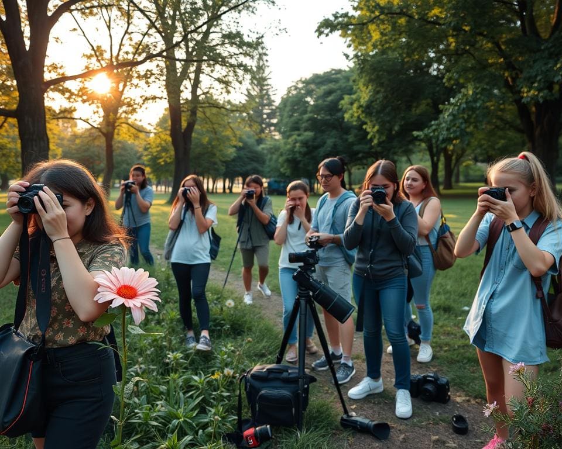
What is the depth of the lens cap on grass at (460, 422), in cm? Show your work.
Opposite edges: (460, 414), (460, 435)
Real size ~ 16.3 cm
Size in the image = 435 - 414 = 21 px
Focal length ~ 420 px
Depth = focal length * real size / size in the image = 420 * 16.3 / 21 = 326.0 cm
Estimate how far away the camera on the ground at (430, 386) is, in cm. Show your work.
Opposite edges: (410, 388), (450, 388)
Real size ~ 35.2 cm
Size in the image = 450 - 410 = 40 px
Depth = focal length * real size / size in the image = 420 * 35.2 / 40 = 369.6 cm
